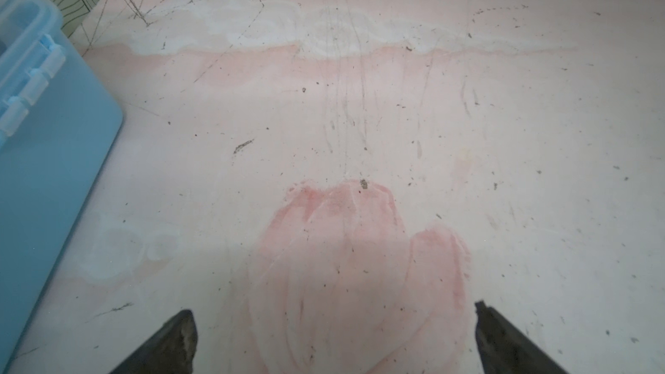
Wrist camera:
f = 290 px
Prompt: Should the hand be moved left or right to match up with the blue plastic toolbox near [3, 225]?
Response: Easy: left.

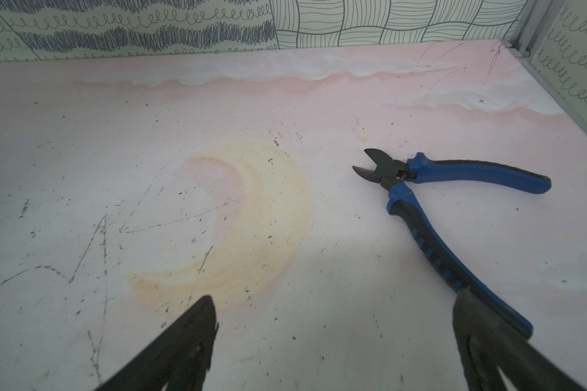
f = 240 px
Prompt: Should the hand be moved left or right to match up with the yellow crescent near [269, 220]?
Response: Easy: left.

